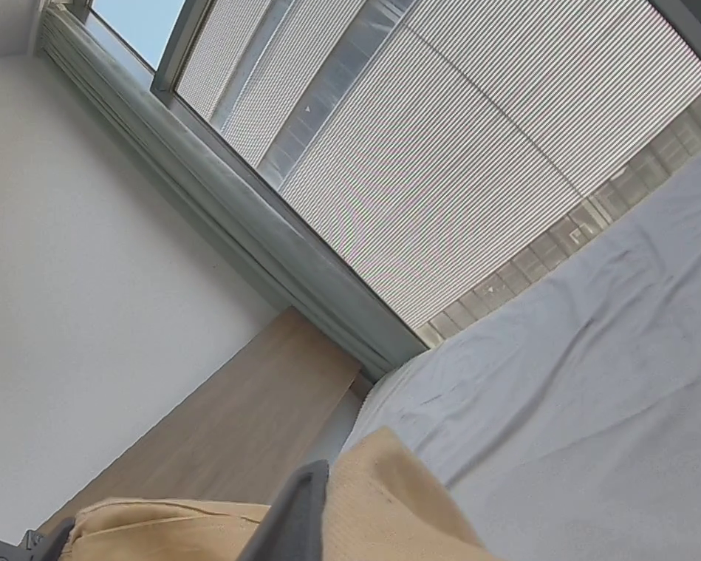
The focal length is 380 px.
**What is the depth value of the surface at (571,434)? Use meters. Leave out the unit.**
0.53

**Say which is nearer to the lens: the surface at (150,45) or the surface at (501,248).**
surface at (501,248)

**Between the surface at (377,250) and the surface at (464,57), what's closest to the camera?**
surface at (464,57)

**Camera-to-surface at (306,31) range? Use meters. Leave out the unit.**
1.22

**Find the distance between the surface at (162,406) and the camera. Use meters. Leave out the unit.**
1.08

